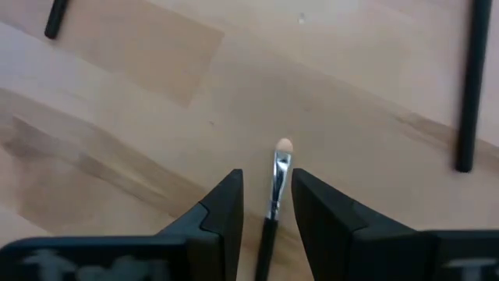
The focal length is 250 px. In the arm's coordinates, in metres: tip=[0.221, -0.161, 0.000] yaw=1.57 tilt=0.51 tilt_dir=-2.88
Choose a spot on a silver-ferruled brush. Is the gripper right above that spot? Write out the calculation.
Silver-ferruled brush: at (274, 187)
Spot straight below the gripper: (273, 180)
Error right in the picture: about 0.001 m
Error up in the picture: about -0.003 m
Picture right, in the arm's axes = (cos(yaw), sin(yaw)) = (cos(1.57), sin(1.57)) = (0.001, 1.000)
Picture up, in the arm's axes = (-sin(yaw), cos(yaw)) = (-1.000, 0.001)
Move = error right * picture right + error up * picture up = 0.001 * (0.001, 1.000) + (-0.003) * (-1.000, 0.001) = (0.003, 0.001) m
New position = tip + move = (0.221, -0.161) + (0.003, 0.001) = (0.224, -0.160) m
Length of the move = sqrt(0.003^2 + 0.001^2) = 0.003 m
Lined up (within 0.02 m)? 0.003 < 0.02, so yes
